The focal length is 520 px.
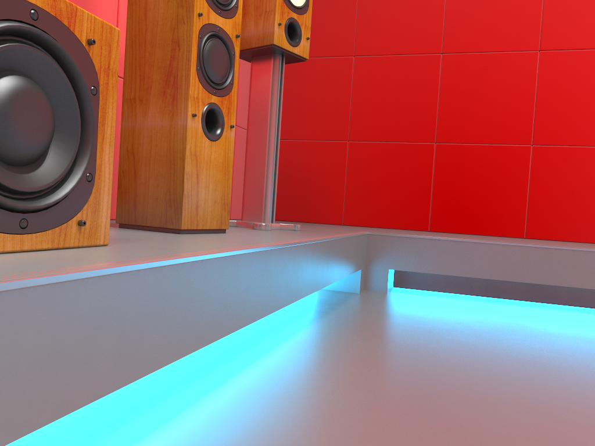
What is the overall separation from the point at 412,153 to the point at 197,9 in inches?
74.6

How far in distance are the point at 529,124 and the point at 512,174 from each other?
0.28 m

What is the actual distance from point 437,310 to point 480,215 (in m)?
1.15

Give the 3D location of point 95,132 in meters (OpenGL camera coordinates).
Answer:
(-0.32, 0.14, -0.81)

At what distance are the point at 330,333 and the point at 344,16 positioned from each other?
226 cm

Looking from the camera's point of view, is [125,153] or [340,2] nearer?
[125,153]

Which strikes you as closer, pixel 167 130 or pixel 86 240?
pixel 86 240

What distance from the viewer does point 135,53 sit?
4.45ft

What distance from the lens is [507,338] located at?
148 cm

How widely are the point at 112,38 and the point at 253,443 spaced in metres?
0.66

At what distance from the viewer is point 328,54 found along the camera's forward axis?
3.08 m

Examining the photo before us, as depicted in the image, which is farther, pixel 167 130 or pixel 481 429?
pixel 167 130

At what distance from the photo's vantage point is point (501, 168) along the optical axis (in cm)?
279

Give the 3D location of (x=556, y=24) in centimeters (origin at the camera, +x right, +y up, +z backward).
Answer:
(136, 105, -271)

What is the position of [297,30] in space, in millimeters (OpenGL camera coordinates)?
(-1, 700, -1873)

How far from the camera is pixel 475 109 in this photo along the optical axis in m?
2.83

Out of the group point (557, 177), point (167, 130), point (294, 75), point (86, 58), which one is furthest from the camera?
point (294, 75)

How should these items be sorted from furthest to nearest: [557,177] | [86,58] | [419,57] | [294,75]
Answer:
1. [294,75]
2. [419,57]
3. [557,177]
4. [86,58]

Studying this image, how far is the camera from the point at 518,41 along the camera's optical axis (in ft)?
9.06

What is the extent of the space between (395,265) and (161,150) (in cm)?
121

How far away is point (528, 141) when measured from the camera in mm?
2752

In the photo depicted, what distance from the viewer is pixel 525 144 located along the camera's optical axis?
2.76 meters

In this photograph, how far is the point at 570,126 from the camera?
2689 mm
